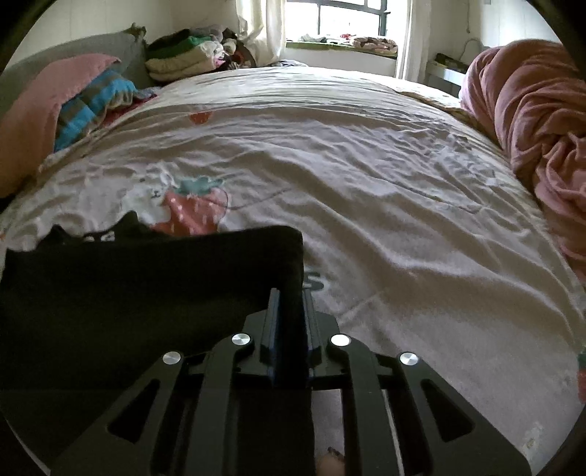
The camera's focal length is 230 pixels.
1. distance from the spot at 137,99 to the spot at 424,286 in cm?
Around 107.8 centimeters
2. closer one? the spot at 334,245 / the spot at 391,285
The spot at 391,285
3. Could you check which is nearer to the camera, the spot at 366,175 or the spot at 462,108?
The spot at 366,175
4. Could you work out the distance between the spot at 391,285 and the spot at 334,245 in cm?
Around 5.0 centimeters
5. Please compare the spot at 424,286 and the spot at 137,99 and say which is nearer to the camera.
The spot at 424,286
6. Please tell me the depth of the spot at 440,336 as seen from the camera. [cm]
Around 11.0 centimeters
